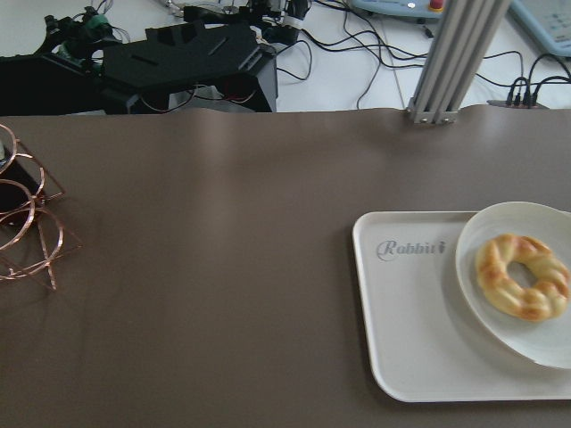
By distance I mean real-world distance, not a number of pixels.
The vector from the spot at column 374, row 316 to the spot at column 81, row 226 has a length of 38.8 cm.
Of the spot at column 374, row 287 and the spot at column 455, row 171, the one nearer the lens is the spot at column 374, row 287.
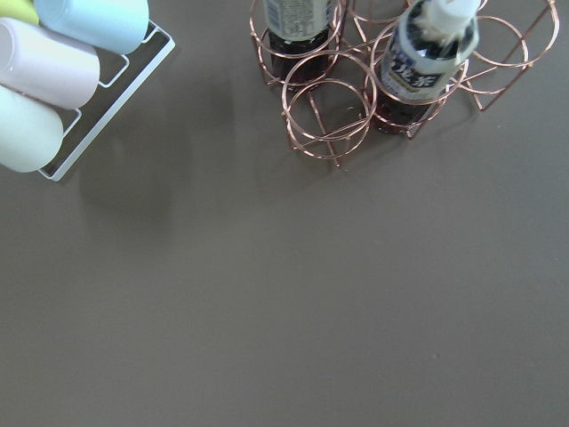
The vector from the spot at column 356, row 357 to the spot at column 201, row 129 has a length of 32.1 cm.
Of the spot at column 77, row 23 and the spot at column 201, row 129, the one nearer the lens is the spot at column 77, row 23.
